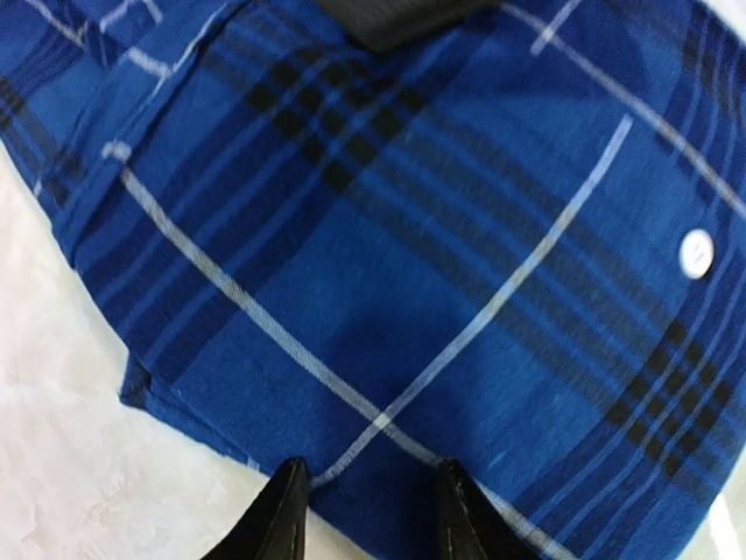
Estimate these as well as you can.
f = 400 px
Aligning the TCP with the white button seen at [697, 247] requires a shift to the right.
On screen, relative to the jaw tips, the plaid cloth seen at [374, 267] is higher.
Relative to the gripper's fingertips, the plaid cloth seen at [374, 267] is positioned 0 in to the right, 2 in up and 1 in forward.
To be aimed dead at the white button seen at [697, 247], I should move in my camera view up.
